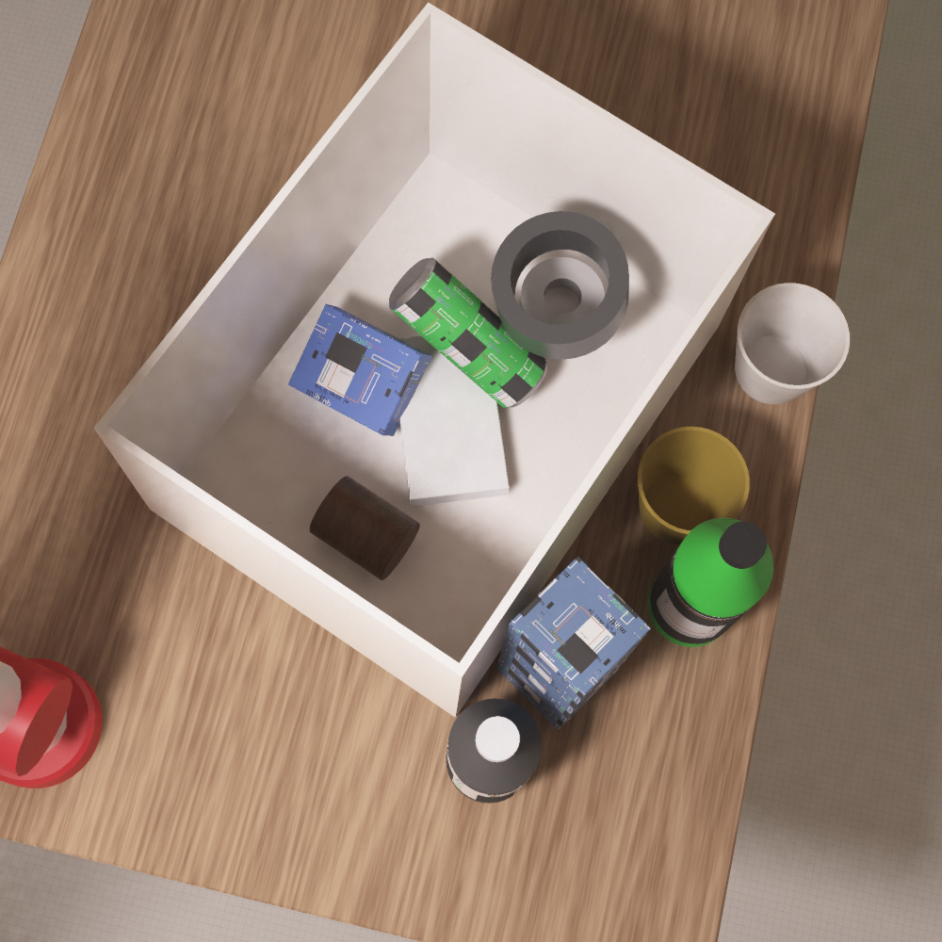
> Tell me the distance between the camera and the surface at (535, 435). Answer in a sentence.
I'd estimate 1.3 meters.
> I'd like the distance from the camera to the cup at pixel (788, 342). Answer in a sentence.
Its depth is about 1.3 meters.
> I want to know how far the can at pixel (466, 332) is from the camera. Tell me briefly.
Maybe 1.2 meters.
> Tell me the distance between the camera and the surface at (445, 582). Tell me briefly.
Maybe 1.2 meters.
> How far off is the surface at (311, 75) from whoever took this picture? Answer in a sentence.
The surface at (311, 75) sits about 1.4 meters away.
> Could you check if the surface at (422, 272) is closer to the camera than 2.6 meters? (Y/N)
Y.
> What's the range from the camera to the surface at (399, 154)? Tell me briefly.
Estimated at 1.3 meters.
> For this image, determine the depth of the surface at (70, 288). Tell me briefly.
About 1.3 meters.
